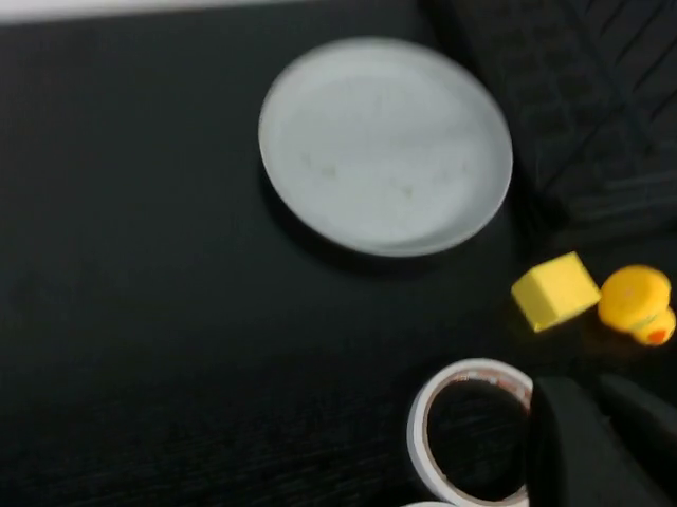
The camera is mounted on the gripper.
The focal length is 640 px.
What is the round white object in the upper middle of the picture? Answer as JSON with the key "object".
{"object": "plate"}
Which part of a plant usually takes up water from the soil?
The roots
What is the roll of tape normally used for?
Sticking or sealing things
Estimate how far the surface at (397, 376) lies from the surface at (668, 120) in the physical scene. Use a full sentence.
From the surface at (668, 120) to the surface at (397, 376) it is 33.6 cm.
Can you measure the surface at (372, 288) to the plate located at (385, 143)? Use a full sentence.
The segment joining the surface at (372, 288) and the plate located at (385, 143) has a length of 12.9 cm.
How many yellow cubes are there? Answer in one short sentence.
There is one yellow cube.
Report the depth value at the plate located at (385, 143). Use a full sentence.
Seen from the camera, the plate located at (385, 143) lies at a depth of 50.5 cm.
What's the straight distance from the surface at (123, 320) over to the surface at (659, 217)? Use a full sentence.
Taking depth into account, the surface at (123, 320) and the surface at (659, 217) are 39.6 cm apart.
